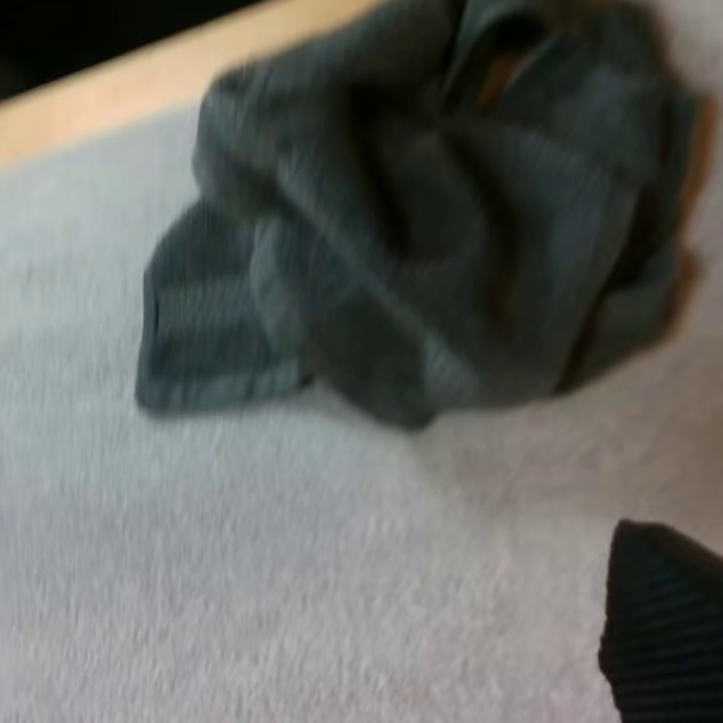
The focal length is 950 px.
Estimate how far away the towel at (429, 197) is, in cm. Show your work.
Real size ≈ 20.8 cm
Opposite edges: (198, 185), (679, 212)
Apparent size = √((679 - 198)² + (212 - 185)²) = 482 px
Distance from the camera = focal length × real size / apparent size = 950 × 20.8 / 482 = 41.0 cm
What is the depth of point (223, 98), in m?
0.401
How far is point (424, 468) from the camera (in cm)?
41.4
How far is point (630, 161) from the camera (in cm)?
38.0
